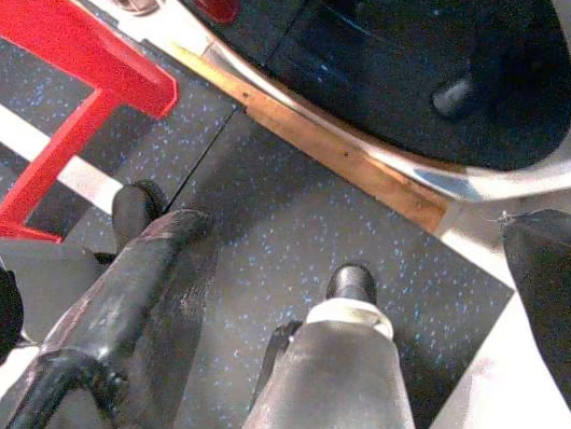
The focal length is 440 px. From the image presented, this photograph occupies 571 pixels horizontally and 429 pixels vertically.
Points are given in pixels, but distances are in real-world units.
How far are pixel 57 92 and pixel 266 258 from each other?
0.399m

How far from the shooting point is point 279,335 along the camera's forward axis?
29.8 centimetres

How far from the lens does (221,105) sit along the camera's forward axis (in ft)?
2.102

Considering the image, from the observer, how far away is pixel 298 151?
625 mm

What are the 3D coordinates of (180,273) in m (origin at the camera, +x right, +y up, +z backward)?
(-0.017, -0.010, -0.073)

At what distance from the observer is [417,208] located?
25.83 inches

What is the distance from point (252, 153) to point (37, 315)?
0.355 metres

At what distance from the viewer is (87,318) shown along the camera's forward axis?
61mm

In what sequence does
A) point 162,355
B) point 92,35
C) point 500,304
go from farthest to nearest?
point 500,304
point 92,35
point 162,355

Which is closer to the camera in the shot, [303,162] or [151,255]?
[151,255]

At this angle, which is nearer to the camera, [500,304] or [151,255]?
[151,255]

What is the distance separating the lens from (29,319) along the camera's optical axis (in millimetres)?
354

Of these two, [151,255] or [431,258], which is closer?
[151,255]

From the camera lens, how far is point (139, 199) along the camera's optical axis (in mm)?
618

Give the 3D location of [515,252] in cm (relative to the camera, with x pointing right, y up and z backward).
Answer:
(5.0, -0.8, -9.2)

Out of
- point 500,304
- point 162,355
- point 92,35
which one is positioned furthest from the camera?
point 500,304

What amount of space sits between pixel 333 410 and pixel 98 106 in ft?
1.624

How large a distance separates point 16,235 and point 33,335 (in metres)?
0.262

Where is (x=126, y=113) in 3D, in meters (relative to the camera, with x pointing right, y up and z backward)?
(-0.235, 0.149, -0.652)

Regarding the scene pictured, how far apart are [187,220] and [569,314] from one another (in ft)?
0.238

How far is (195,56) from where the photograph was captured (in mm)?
677

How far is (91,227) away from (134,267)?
25.04 inches

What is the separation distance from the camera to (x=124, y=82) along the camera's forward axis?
53.5cm
